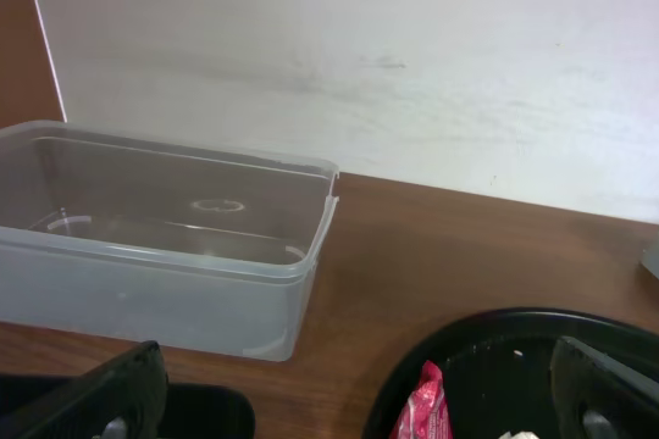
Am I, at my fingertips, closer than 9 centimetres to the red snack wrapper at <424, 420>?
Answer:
No.
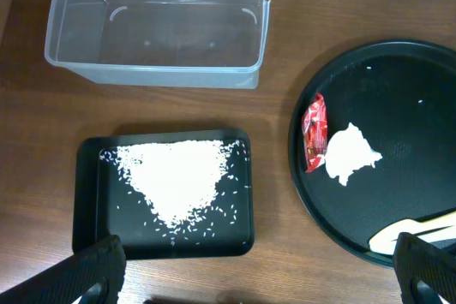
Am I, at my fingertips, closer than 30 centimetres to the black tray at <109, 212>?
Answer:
No.
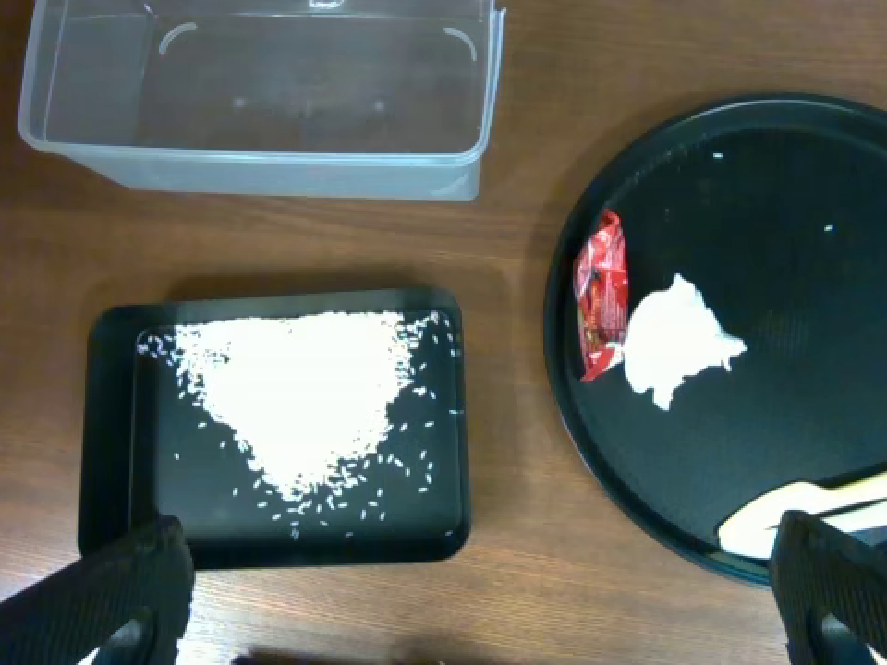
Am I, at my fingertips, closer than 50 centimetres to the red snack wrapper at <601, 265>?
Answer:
Yes.
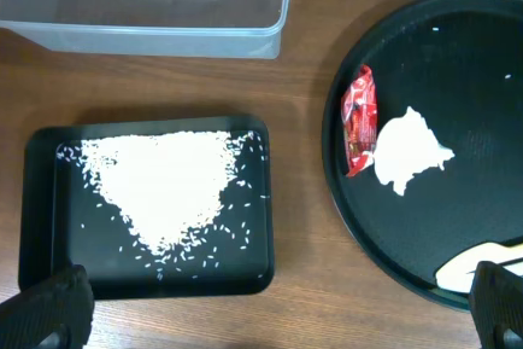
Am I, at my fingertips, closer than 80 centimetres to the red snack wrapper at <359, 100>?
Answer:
Yes.
